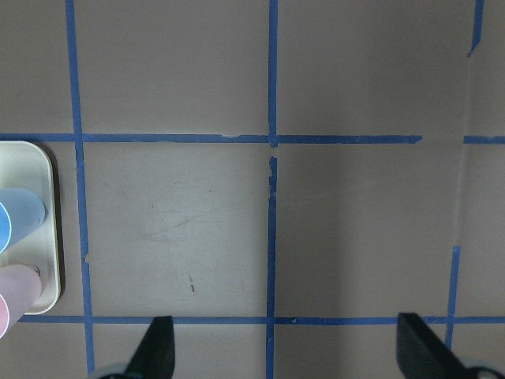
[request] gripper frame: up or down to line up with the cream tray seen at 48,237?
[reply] down
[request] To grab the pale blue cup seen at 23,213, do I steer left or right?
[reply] left
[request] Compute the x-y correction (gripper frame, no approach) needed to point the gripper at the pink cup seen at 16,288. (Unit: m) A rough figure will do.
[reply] left 0.29 m and down 0.09 m
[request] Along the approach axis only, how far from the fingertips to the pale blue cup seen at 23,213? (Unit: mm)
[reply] 249 mm
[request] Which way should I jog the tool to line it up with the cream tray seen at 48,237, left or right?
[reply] left
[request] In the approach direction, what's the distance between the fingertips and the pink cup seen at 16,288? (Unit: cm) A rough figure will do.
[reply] 25 cm
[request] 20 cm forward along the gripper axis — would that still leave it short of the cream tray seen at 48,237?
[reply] yep
